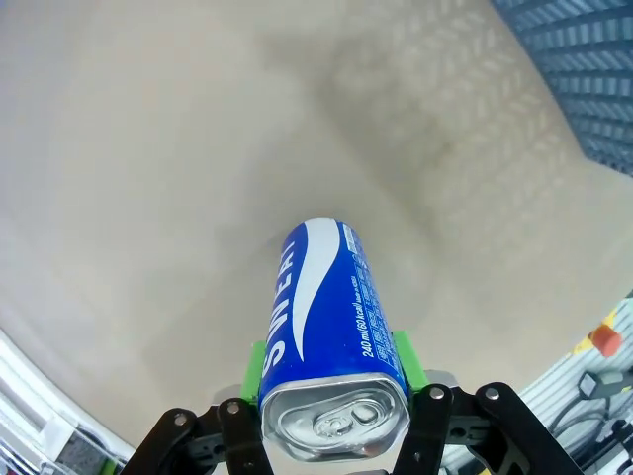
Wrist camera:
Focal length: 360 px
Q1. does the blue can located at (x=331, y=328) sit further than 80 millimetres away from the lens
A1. Yes.

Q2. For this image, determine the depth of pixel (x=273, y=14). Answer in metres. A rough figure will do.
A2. Around 0.19 metres.

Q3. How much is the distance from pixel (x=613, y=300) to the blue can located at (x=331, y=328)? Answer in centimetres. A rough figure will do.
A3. Estimated: 33 centimetres.

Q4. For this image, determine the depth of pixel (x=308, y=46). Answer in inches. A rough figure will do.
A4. About 8 inches.

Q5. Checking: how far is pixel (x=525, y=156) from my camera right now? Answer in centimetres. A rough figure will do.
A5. Close to 23 centimetres.

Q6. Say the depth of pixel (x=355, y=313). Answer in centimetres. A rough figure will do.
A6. 13 centimetres, roughly.

